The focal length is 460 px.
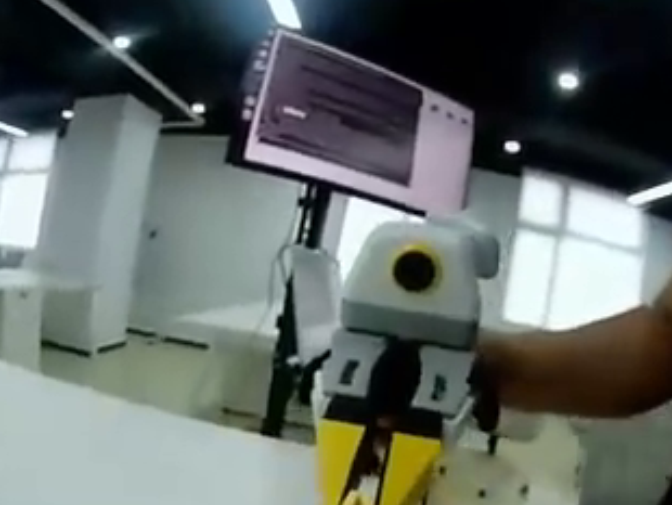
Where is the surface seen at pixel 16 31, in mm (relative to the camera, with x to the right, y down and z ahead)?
(-2695, -2095, 2925)

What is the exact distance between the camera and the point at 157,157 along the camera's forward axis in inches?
195.11

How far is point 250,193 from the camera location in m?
4.822

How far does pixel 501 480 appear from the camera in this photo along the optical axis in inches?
94.56

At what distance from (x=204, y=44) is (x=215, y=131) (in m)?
1.590

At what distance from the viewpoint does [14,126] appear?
188.67 inches

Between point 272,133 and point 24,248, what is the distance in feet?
16.129

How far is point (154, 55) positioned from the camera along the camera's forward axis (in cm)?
357.1

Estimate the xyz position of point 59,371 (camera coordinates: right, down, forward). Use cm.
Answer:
(-226.1, 86.8, 315.2)

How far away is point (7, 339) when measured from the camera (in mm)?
2418

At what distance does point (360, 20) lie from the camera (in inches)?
116.18

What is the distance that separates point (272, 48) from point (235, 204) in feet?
13.153

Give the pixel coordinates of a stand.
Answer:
(285,378)

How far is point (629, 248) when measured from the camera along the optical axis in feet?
14.641

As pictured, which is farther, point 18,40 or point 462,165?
point 18,40

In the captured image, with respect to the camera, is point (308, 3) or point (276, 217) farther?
point (276, 217)

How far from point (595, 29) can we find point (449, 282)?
121.51 inches

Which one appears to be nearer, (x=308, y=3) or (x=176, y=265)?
(x=308, y=3)
